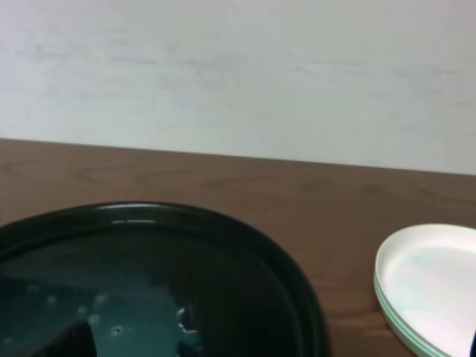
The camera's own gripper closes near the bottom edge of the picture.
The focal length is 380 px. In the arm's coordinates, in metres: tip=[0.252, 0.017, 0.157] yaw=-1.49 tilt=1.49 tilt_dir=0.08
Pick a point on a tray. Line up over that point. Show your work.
Tray: pixel (298, 312)
Where the gripper would land: below the image
Error right in the image: about 0.020 m
Error up in the image: about 0.177 m
Image right, in the arm's axes = (cos(yaw), sin(yaw)) = (cos(-1.49), sin(-1.49)) = (0.081, -0.997)
Image up, in the arm's axes = (-sin(yaw), cos(yaw)) = (0.997, 0.081)
Move = error right * image right + error up * image up = 0.020 * (0.081, -0.997) + 0.177 * (0.997, 0.081) = (0.178, -0.006) m
Goal = tip + move = (0.252, 0.017) + (0.178, -0.006) = (0.430, 0.011) m
Length of the move = sqrt(0.178^2 + (-0.006)^2) = 0.178 m
Lined up already (within 0.02 m)? 0.178 >= 0.02, so no
